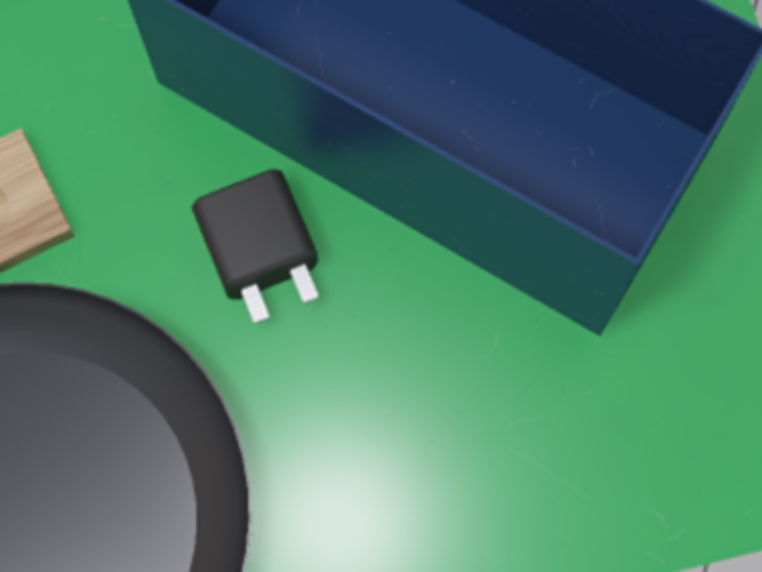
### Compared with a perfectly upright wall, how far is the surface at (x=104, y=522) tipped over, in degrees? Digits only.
90

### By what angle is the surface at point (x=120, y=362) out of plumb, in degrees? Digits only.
67

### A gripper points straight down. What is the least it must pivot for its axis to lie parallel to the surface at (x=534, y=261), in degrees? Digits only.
0

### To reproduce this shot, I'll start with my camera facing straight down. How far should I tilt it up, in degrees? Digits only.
16

